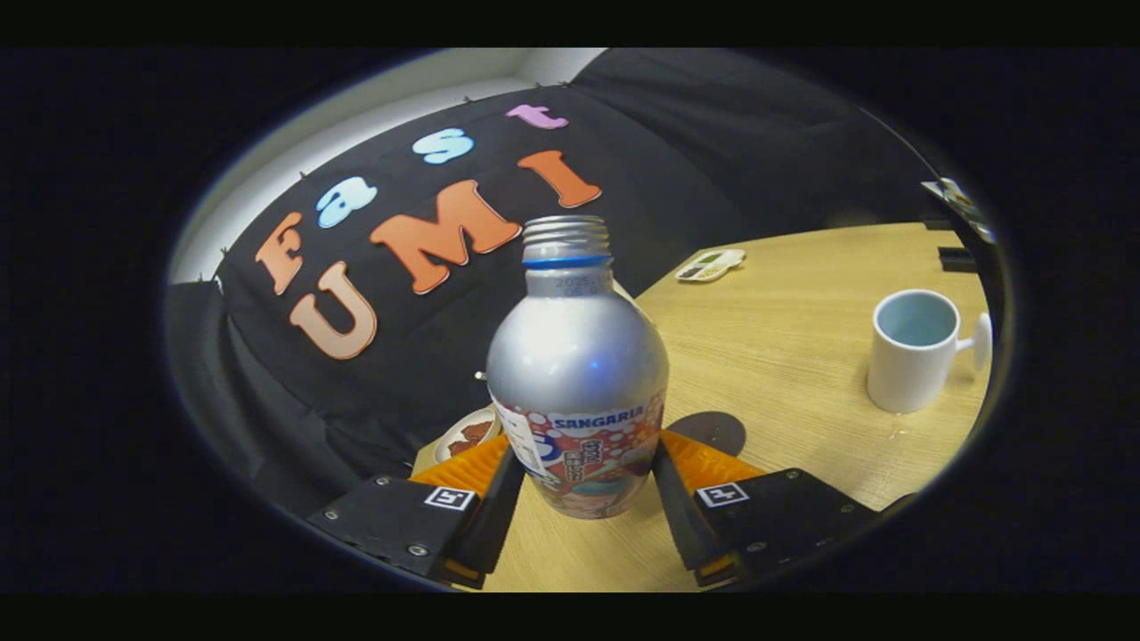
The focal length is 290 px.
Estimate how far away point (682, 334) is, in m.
0.359
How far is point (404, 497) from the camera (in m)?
0.067
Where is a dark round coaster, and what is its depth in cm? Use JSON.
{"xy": [714, 428], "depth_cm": 20.7}
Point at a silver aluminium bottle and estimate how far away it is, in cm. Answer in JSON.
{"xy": [575, 359], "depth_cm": 8.2}
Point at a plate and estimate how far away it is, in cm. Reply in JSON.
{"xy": [484, 415], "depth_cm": 50.5}
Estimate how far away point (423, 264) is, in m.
0.576
